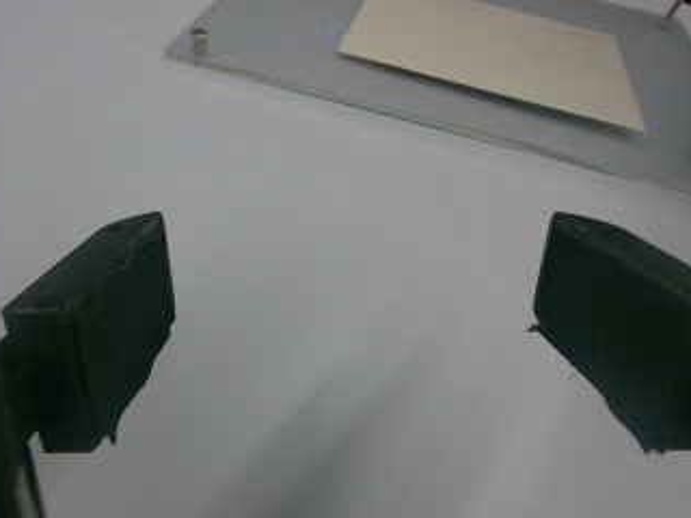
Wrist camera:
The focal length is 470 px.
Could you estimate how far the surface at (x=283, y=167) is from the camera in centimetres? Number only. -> 21.0
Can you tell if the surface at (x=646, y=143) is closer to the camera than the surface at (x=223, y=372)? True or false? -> false
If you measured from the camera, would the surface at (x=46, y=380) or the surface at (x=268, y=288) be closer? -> surface at (x=46, y=380)
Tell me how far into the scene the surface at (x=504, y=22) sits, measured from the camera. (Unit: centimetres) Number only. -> 36.5
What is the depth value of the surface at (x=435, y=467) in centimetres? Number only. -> 13.9
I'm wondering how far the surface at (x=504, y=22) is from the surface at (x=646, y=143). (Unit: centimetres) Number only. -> 15.1
